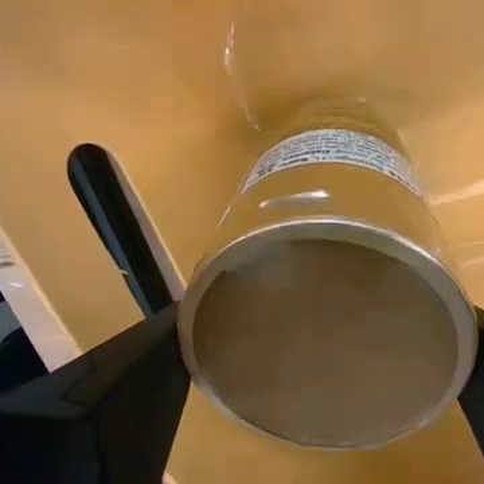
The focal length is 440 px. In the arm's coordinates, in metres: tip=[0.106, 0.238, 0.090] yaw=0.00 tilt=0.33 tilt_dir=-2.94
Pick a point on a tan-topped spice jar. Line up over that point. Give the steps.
Tan-topped spice jar: at (328, 335)
Going straight down, the gripper lands at: (322, 321)
Gap right in the picture ≈ 0.006 m
Gap up in the picture ≈ 0.009 m, ignoring height (the point only appears below the landing spot because of the viewpoint)
Picture right, in the arm's axes = (cos(yaw), sin(yaw)) = (cos(0.00), sin(0.00)) = (1.000, 0.000)
Picture up, in the arm's axes = (-sin(yaw), cos(yaw)) = (0.000, 1.000)
Move = gap right × picture right + gap up × picture up = 0.006 × (1.000, 0.000) + 0.009 × (0.000, 1.000) = (0.006, 0.009) m
Goal = tip + move = (0.106, 0.238) + (0.006, 0.009) = (0.112, 0.247) m
Distance to move = √(0.006² + 0.009²) = 0.011 m
Lined up before the move (within 0.02 m)? 0.011 < 0.02, so yes
